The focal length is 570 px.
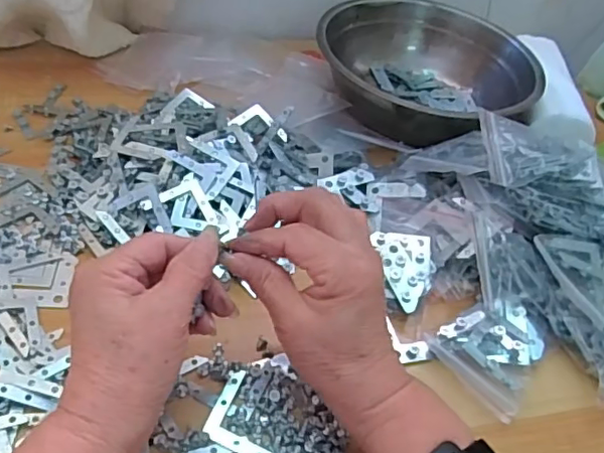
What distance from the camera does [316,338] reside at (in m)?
0.284

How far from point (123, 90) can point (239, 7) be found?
0.177m

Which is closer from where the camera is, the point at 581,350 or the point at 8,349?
the point at 8,349

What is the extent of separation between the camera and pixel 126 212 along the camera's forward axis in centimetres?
41.2

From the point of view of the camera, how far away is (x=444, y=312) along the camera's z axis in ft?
1.368

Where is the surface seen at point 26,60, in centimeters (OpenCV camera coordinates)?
(-28.1, -16.9, 56.1)

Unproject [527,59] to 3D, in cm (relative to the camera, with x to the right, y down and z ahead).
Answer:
(21.9, -16.2, 56.4)

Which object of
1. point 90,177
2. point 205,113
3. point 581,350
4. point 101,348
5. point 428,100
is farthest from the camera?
point 428,100

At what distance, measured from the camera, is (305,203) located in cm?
30.3

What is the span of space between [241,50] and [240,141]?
20.4 cm

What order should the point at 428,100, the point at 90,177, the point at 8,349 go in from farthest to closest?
the point at 428,100, the point at 90,177, the point at 8,349

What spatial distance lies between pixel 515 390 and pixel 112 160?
32.4 cm

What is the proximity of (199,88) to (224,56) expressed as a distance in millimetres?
72

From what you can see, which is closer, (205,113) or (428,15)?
(205,113)

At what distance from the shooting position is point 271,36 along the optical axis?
644 millimetres

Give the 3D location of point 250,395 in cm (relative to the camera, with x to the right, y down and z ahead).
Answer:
(-3.1, 10.0, 34.3)

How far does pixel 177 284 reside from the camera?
267mm

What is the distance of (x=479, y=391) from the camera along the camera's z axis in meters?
0.366

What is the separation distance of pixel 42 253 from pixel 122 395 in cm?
19.0

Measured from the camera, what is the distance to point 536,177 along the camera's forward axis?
1.378 ft

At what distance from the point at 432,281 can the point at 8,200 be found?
0.323m

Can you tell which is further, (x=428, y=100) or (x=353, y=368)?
(x=428, y=100)

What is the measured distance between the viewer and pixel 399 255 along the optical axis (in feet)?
1.375
